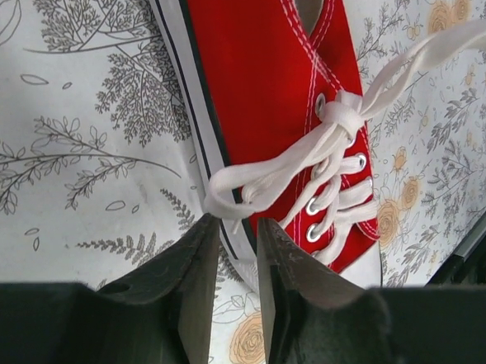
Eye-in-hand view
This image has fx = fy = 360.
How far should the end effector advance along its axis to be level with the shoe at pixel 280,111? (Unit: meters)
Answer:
0.029
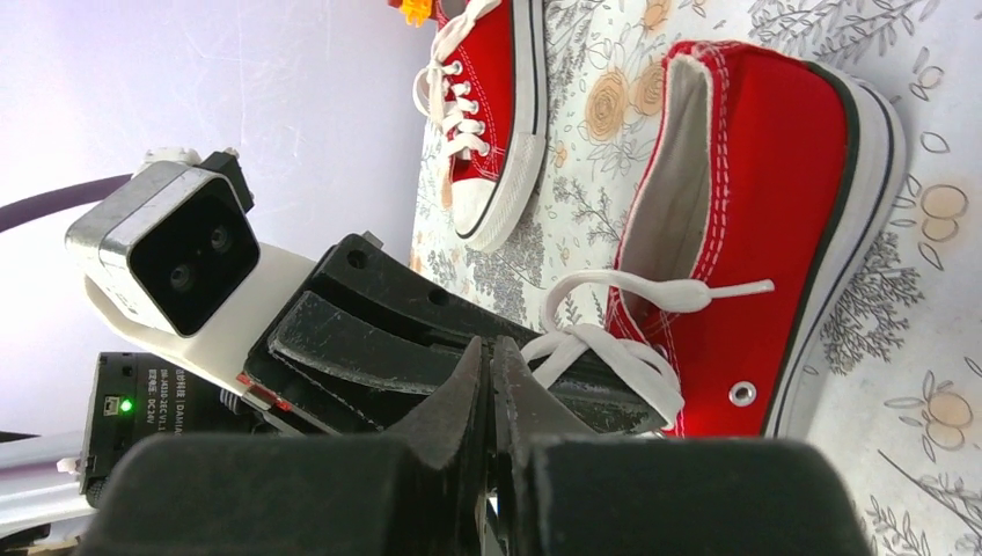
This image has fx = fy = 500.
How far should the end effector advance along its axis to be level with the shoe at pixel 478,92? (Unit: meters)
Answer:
0.248
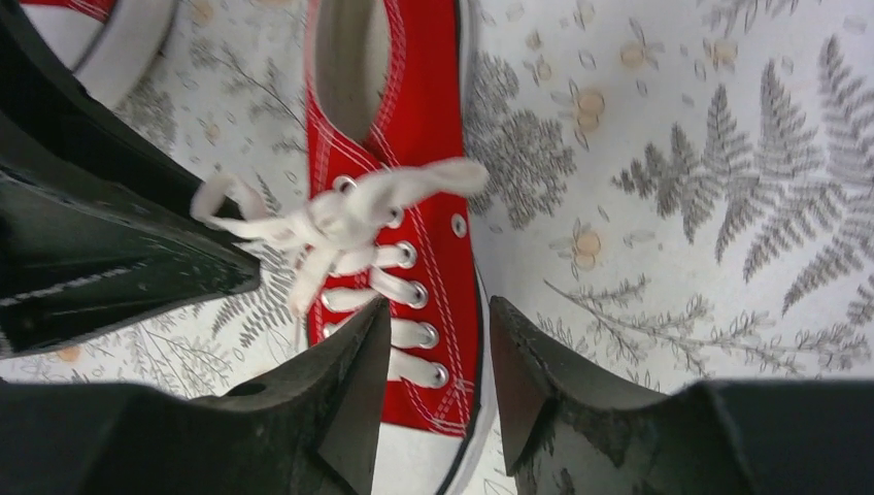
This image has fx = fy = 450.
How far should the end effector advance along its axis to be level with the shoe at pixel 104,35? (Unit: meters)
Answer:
0.150
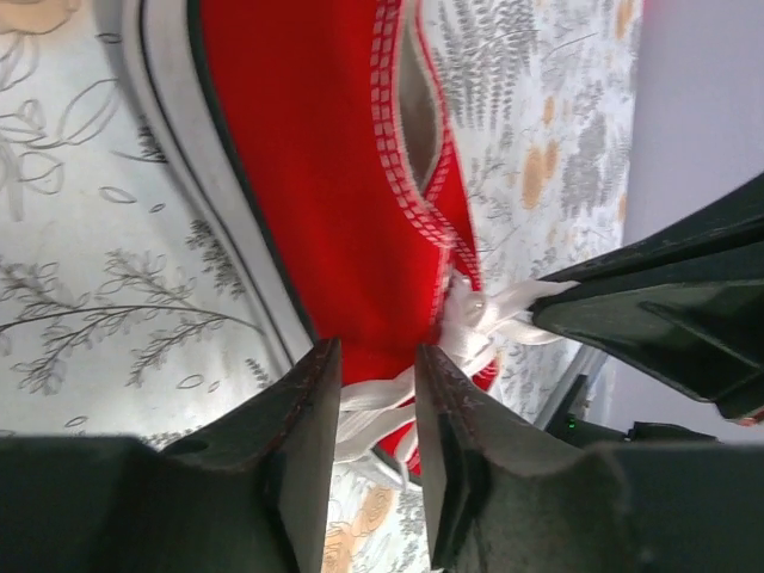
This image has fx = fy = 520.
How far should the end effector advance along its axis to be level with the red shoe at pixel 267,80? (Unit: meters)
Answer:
0.030
